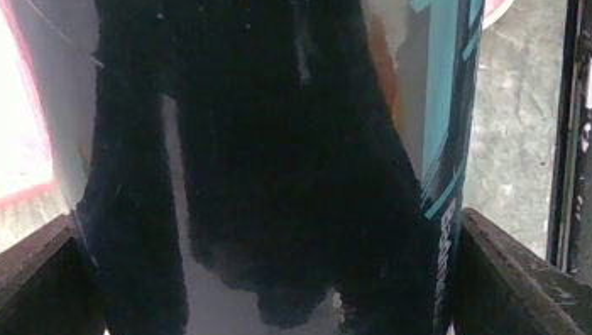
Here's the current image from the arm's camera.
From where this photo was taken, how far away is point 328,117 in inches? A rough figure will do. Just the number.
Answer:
3
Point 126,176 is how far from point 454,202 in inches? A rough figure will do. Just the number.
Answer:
2
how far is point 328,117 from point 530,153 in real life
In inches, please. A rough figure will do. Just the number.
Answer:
9
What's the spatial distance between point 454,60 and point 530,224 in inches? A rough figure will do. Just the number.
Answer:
8
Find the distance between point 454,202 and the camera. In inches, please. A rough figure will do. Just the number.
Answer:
4
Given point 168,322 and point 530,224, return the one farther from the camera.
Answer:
point 530,224
